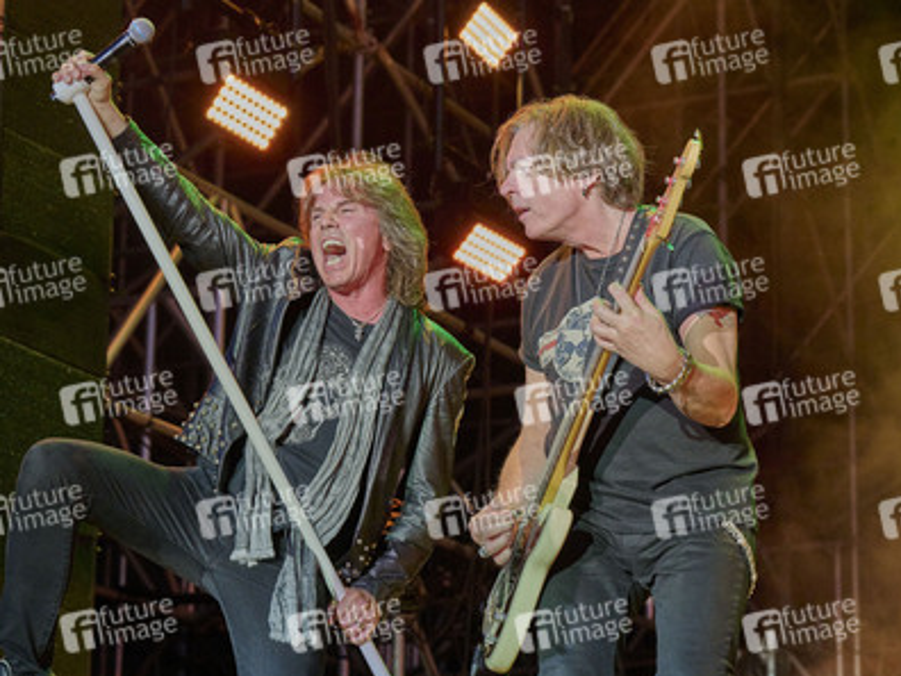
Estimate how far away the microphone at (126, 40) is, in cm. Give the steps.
Edges: (55, 100), (152, 22)
True size parallel to the image plane ~ 24.6 cm
Size in pixels = sqrt((152 - 55)**2 + (100 - 22)**2) = 124 px
Focal length ~ 2570 px
Distance from the camera = focal length * true size / size in pixels = 2570 * 24.6 / 124 = 509.9 cm
